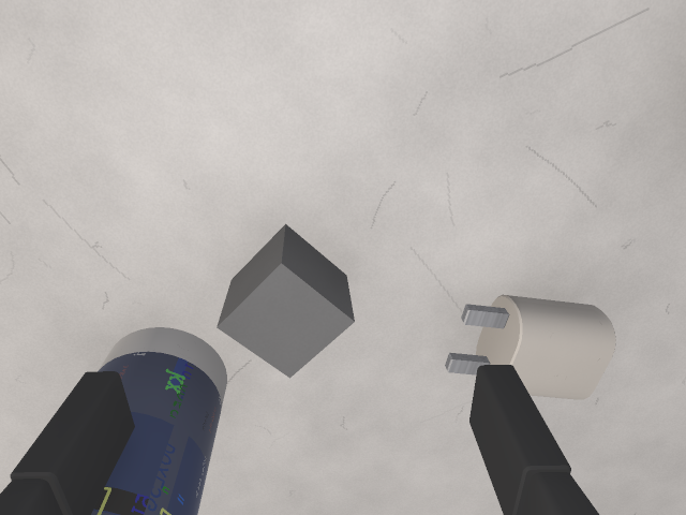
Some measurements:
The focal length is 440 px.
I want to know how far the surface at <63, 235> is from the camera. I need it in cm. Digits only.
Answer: 15.0
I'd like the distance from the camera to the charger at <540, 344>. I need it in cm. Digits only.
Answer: 15.3
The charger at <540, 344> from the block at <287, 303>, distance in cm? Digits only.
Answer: 8.8
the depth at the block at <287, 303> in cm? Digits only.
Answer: 13.3
